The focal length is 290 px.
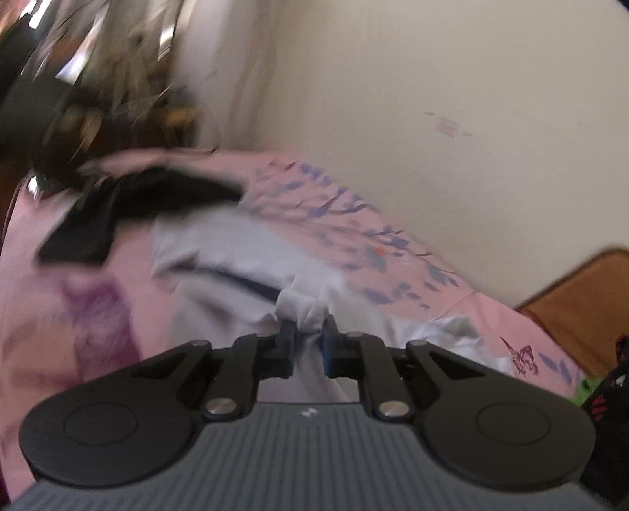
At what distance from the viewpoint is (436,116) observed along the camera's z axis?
0.377 meters

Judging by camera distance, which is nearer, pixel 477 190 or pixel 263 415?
pixel 263 415

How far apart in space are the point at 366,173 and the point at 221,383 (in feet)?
1.604

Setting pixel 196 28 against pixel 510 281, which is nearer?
pixel 510 281

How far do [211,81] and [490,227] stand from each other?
29.57 inches

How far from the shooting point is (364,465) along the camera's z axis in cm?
4.0

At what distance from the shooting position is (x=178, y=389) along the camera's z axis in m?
0.060

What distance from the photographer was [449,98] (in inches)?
13.88

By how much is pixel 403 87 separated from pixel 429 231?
25.1 cm

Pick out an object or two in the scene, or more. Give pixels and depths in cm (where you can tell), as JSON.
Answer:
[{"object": "bed", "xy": [58, 276]}, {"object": "brown wooden headboard", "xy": [581, 302]}, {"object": "plain cream wall", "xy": [452, 98], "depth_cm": 34.9}, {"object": "white garment", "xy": [243, 250]}, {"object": "pink sheet", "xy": [354, 236]}]

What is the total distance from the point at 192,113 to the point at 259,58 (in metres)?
0.251

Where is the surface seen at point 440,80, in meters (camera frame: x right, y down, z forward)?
(0.213, -0.287, 0.355)

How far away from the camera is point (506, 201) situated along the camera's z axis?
325 mm

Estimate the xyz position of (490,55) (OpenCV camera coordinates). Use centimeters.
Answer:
(27.5, -30.6, 27.8)

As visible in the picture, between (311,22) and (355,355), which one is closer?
(355,355)

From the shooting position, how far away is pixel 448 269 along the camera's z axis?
411 mm

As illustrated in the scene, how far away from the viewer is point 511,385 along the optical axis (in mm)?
56

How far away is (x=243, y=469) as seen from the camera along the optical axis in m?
0.039
